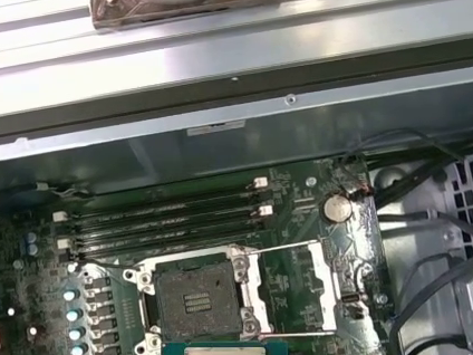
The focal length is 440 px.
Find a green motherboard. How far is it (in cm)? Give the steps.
Location: (268, 253)
Endpoints: (2, 346), (390, 299)
Apparent size = sqrt((390 - 2)**2 + (346 - 299)**2) = 391 px
Physical size ~ 28.3 cm
Distance = focal length * physical size / apparent size = 440 * 28.3 / 391 = 31.8 cm
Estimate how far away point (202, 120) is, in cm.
18.6
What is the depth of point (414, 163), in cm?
34.7
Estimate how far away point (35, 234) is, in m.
0.332
